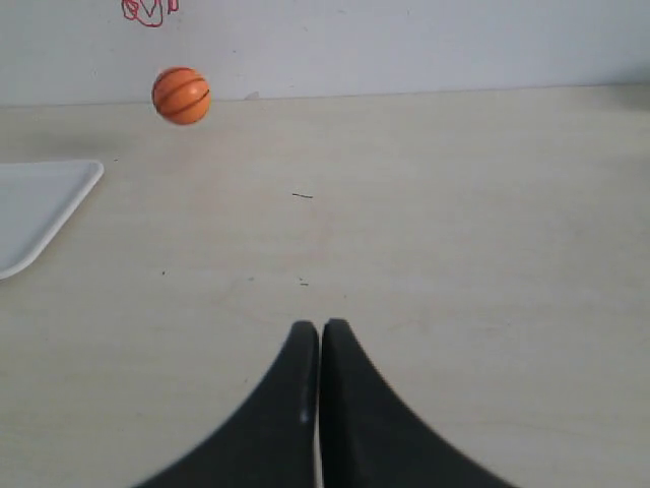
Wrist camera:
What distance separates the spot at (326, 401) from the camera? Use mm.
95 mm.

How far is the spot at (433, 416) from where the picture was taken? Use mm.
236 mm.

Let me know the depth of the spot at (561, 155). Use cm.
41.7 cm.

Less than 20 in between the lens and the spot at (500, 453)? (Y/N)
Y.

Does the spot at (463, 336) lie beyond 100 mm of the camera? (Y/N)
Y.

